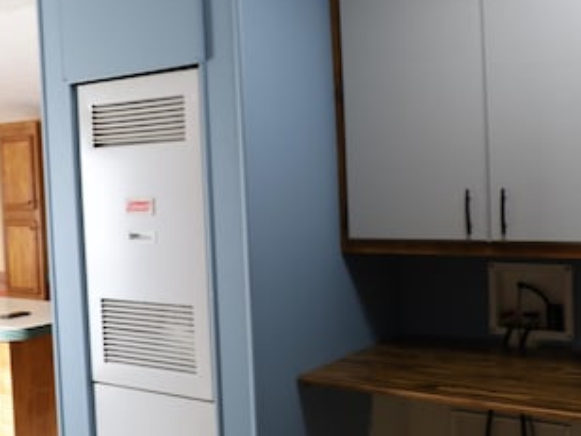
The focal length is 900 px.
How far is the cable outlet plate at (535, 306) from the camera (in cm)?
264.1
